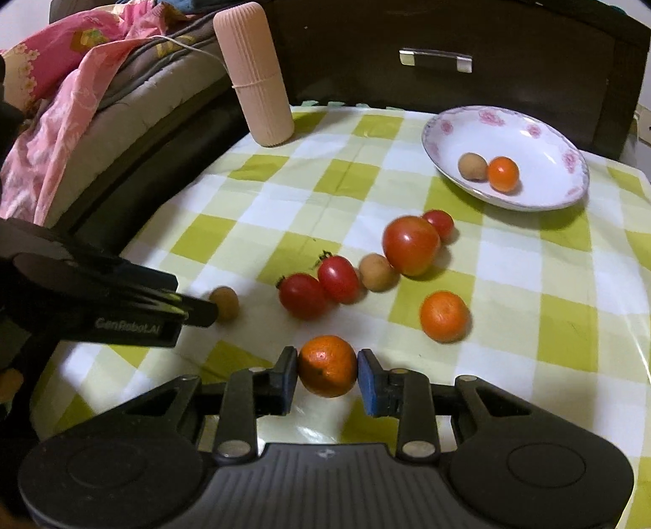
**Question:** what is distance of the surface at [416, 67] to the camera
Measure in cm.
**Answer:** 33.6

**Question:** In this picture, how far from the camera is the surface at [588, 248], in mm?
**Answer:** 207

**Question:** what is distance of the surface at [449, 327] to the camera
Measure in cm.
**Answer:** 18.2

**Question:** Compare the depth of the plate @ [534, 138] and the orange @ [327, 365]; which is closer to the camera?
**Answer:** orange

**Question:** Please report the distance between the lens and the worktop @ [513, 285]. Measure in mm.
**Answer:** 210

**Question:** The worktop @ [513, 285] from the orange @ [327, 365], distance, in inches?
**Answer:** 6.5

